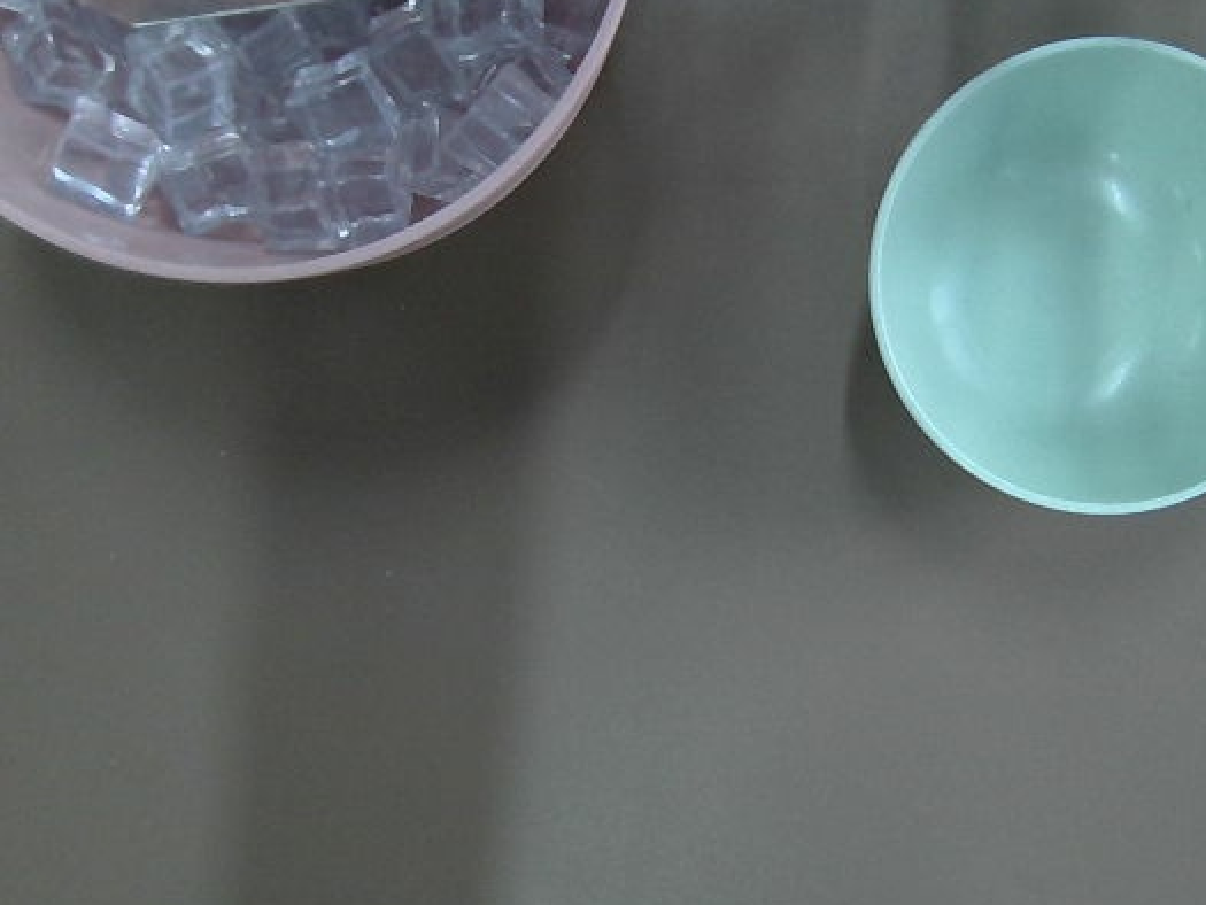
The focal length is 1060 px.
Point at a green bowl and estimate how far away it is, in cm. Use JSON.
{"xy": [1106, 290], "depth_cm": 35.1}
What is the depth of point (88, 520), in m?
0.35
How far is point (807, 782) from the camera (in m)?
0.36
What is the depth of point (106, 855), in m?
0.35
